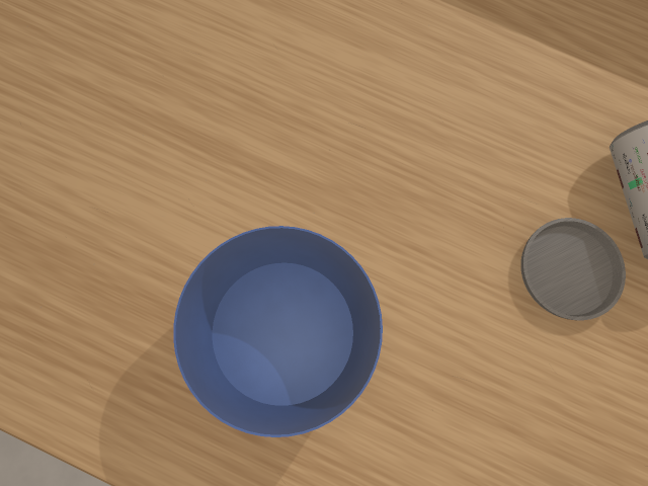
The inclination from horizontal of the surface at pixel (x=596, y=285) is 0 degrees.
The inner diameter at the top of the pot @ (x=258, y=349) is 139 millimetres.
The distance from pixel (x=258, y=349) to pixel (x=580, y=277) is 284 millimetres.
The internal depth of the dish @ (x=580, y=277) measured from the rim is 10 millimetres.
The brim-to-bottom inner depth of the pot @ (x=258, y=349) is 77 millimetres.
